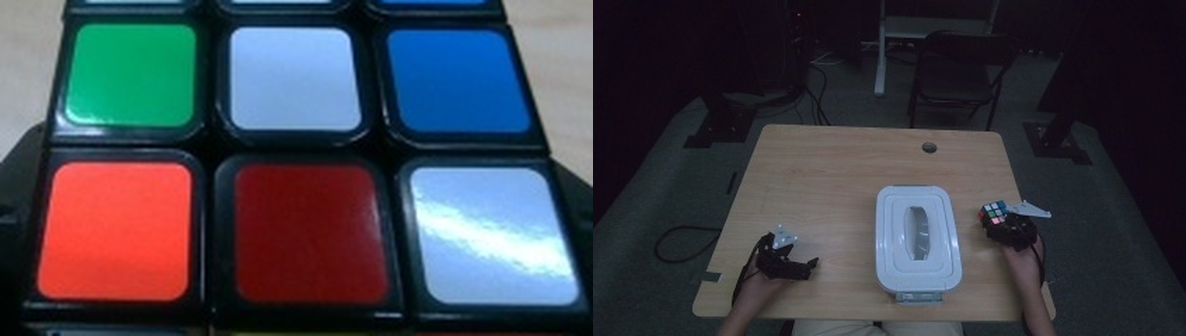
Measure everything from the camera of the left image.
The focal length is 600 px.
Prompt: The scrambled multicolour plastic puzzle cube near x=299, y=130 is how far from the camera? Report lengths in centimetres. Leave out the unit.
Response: 6.7

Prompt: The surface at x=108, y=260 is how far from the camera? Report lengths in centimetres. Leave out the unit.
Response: 5.8

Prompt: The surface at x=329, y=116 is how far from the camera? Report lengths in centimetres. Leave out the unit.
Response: 6.8

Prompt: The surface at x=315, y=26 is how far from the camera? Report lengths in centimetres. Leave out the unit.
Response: 7.4

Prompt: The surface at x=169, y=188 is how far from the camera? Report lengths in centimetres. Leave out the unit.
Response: 6.2

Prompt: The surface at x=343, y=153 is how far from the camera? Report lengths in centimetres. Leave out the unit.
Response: 6.7

